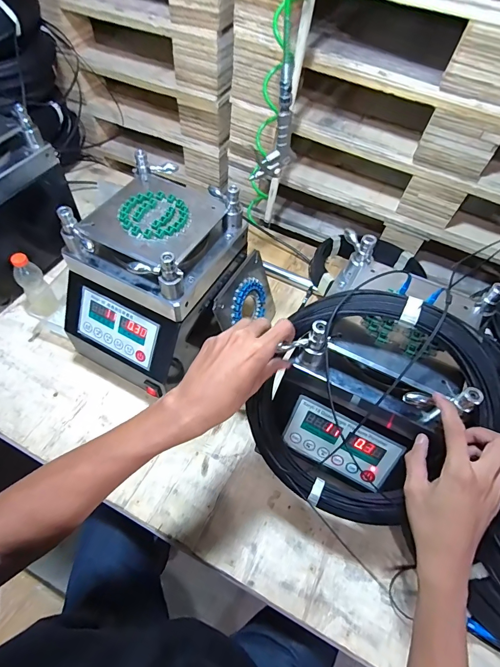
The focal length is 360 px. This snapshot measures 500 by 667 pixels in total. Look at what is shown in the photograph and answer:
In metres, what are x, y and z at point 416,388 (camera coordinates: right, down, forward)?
(0.193, 0.067, 0.413)

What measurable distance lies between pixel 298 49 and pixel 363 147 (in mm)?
238

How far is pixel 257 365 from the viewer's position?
0.36 m

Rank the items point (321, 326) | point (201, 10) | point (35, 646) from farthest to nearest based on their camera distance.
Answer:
point (201, 10) → point (321, 326) → point (35, 646)

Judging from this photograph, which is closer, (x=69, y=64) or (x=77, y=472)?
(x=77, y=472)

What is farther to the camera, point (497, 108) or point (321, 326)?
point (497, 108)

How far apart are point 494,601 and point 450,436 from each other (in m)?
0.28

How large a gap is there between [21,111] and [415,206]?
32.34 inches

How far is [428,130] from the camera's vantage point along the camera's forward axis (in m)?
0.77

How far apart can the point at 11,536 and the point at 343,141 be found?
92.5 centimetres

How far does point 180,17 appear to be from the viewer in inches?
33.34

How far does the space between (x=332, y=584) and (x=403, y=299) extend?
0.44 metres

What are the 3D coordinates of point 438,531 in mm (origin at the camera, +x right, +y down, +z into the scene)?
(183, 195, 334)

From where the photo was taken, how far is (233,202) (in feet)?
1.90

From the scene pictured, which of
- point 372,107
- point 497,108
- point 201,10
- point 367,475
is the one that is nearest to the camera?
point 367,475

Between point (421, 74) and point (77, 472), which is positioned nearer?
point (77, 472)

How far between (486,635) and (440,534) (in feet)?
0.94

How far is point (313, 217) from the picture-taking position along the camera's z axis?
1058 millimetres

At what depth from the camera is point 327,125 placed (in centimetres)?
85.4

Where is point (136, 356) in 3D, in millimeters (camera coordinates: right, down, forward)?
(-190, 42, 584)

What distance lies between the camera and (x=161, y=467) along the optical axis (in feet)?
1.96

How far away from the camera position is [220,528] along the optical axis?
0.55 m

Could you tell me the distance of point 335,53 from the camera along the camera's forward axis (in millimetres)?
765
